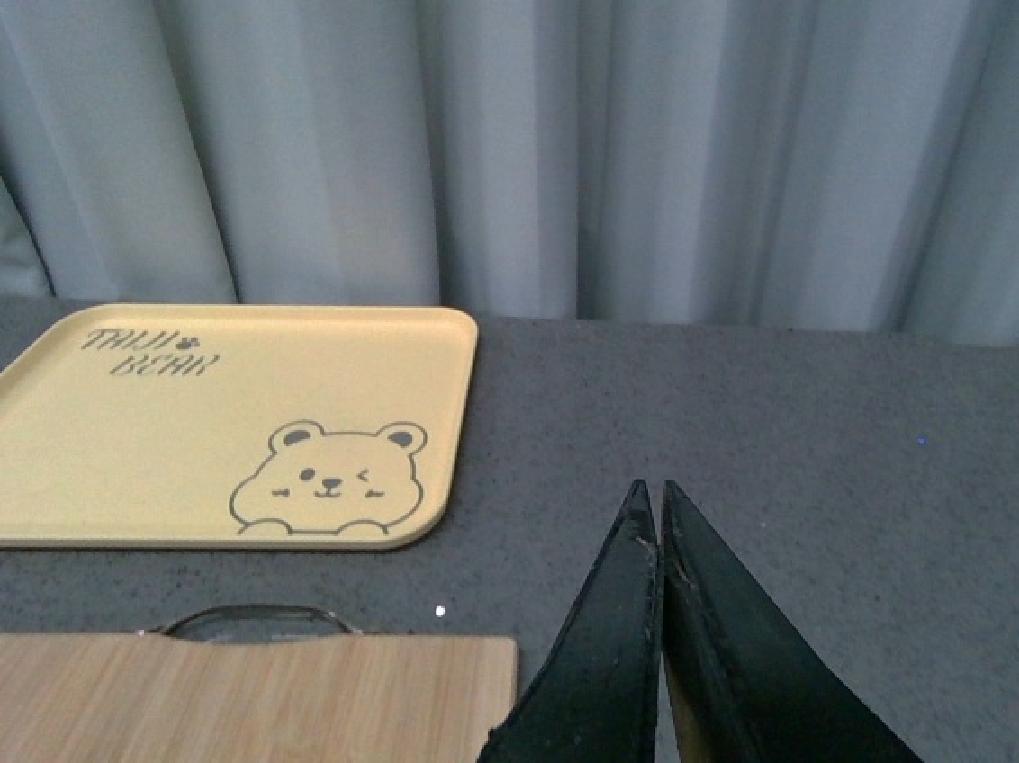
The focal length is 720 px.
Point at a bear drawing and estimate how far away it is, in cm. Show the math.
Location: (326, 483)
Edge pixels: (249, 477), (417, 479)
Span in the image = √((417 − 249)² + (479 − 477)²) = 168 px
Actual span ≈ 9.8 cm
Depth = focal length × actual span ÷ span in the image = 720 × 9.8 ÷ 168 = 42.0 cm
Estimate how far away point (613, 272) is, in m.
0.573
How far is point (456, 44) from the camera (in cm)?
46.5
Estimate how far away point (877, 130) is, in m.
0.482
